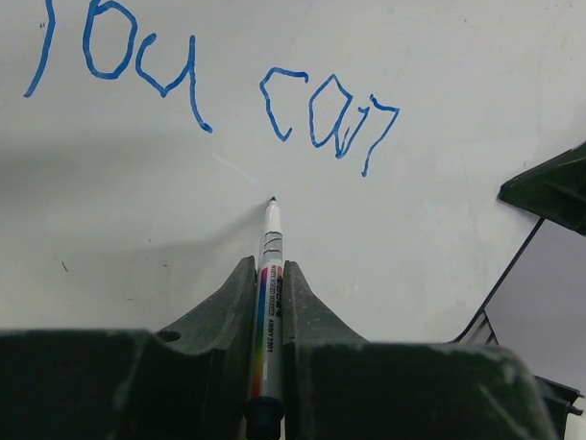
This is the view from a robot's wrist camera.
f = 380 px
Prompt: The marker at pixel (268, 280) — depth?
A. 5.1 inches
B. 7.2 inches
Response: A. 5.1 inches

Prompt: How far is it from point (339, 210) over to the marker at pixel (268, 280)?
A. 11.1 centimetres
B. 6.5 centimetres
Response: A. 11.1 centimetres

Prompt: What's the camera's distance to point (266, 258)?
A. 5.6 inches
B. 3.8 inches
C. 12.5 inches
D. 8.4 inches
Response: A. 5.6 inches

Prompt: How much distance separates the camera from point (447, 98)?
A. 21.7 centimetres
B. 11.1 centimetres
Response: A. 21.7 centimetres

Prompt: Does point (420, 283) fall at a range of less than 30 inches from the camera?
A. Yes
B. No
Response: A. Yes

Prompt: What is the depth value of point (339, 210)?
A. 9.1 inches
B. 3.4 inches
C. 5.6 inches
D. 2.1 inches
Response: A. 9.1 inches

